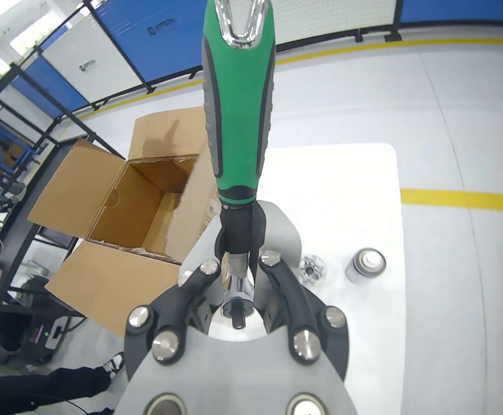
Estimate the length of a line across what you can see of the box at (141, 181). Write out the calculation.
Actual size ≈ 45.7 cm
Endpoints: (69, 304), (185, 109)
Size in the image = sqrt((185 - 69)^2 + (304 - 109)^2) = 227 px
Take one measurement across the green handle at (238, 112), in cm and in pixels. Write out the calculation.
Actual size ≈ 7.1 cm
Endpoints: (238, 39), (238, 204)
Size in the image = 204 - 39 = 165 px
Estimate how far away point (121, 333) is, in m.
0.252
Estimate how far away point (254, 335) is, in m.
0.370
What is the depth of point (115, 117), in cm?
234.0
